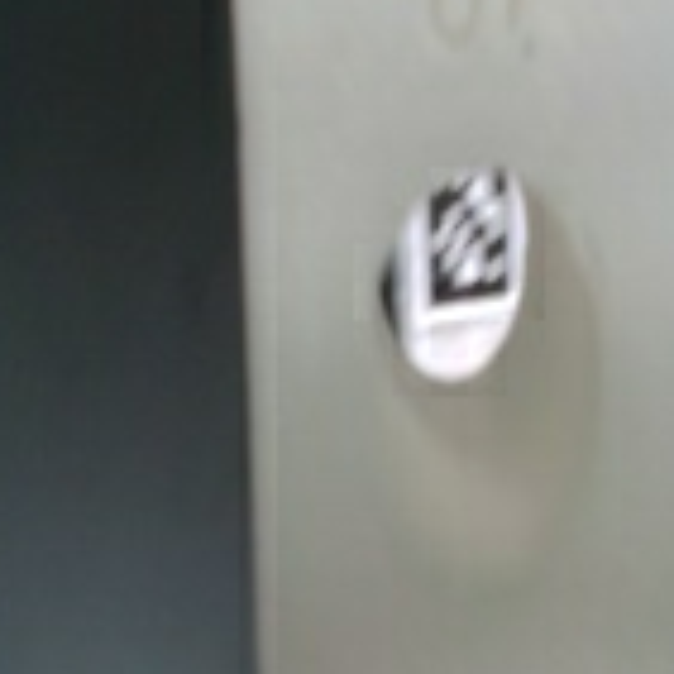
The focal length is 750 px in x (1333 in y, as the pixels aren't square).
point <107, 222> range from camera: 21 cm
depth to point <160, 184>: 20 cm
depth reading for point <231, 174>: 20 cm
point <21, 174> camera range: 21 cm
